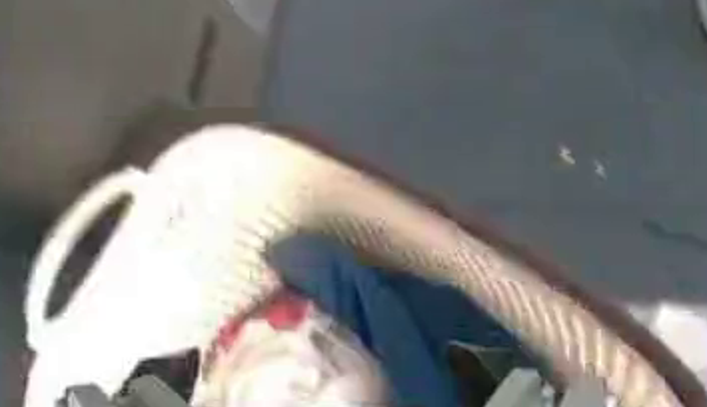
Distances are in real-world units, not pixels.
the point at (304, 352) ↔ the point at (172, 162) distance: 14.6 centimetres
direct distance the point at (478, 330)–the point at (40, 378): 27.3 centimetres
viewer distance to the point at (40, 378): 40.4 centimetres
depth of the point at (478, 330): 36.8 centimetres
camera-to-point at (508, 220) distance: 43.3 centimetres
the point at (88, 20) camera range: 44.8 centimetres
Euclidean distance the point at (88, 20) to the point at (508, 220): 31.6 centimetres
